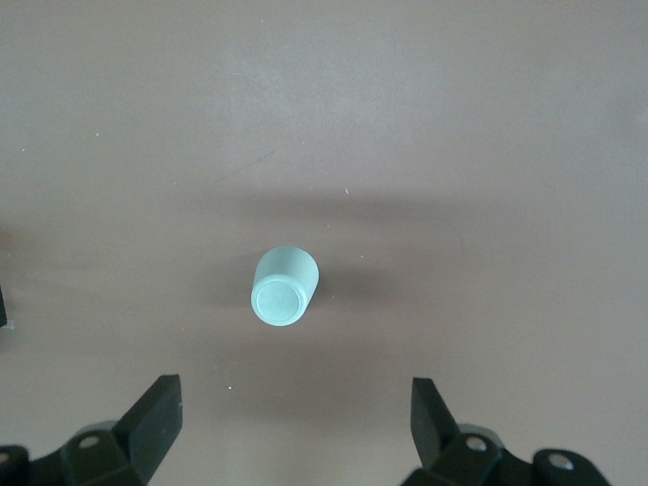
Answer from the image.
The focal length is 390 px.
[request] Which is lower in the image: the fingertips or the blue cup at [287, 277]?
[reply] the fingertips
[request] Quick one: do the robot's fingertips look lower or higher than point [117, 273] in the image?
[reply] lower
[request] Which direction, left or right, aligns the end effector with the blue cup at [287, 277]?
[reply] left
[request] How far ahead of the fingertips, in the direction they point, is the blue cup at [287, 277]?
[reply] about 22.8cm
